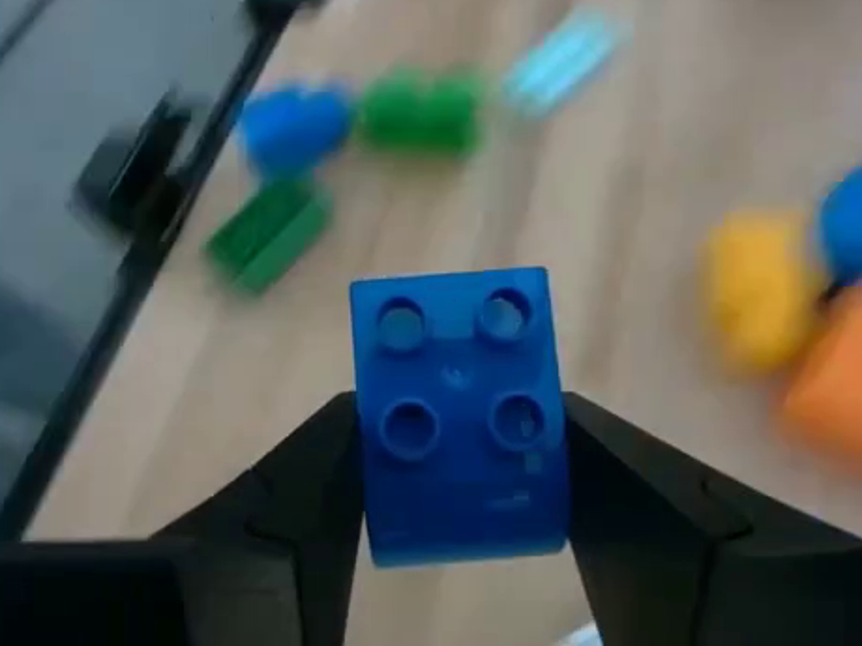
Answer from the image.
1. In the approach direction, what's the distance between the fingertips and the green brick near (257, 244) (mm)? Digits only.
191
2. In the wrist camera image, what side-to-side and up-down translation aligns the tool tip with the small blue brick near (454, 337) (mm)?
left 2; up 19
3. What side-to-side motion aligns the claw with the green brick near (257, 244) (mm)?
left 78
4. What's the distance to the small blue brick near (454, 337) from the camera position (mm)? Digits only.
93
